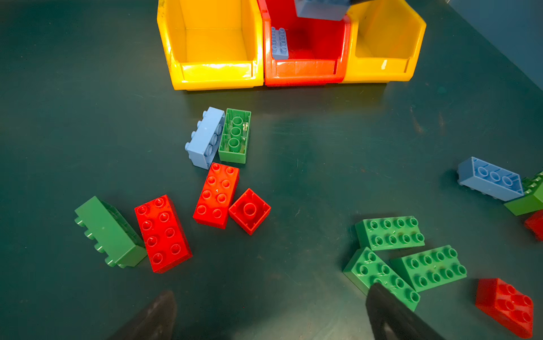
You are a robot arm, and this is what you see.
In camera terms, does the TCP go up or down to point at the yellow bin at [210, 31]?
up

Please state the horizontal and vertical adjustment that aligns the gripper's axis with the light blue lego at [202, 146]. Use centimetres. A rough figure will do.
7 left; 3 up

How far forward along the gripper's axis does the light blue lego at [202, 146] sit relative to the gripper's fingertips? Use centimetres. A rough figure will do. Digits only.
14

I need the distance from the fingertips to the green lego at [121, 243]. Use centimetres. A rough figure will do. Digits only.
14

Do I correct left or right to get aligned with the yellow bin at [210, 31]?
left

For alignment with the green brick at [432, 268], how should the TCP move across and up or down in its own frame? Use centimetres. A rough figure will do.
17 right; 8 down

